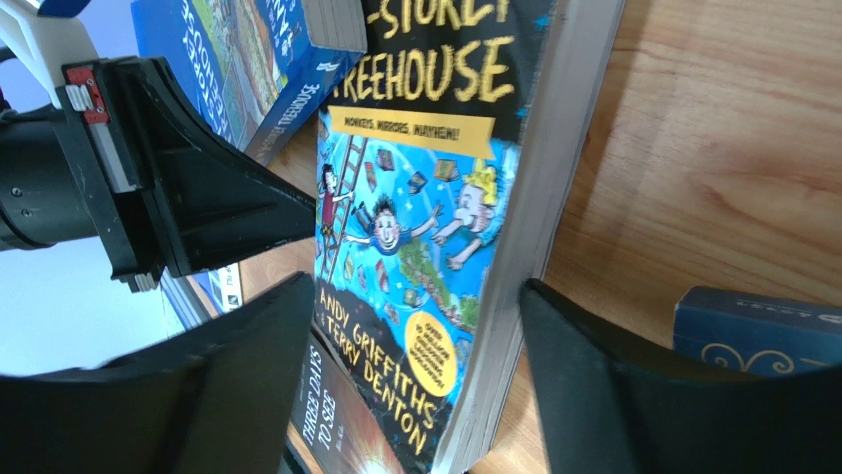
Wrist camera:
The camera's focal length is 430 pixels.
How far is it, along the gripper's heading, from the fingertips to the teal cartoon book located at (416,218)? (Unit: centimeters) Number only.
2.5
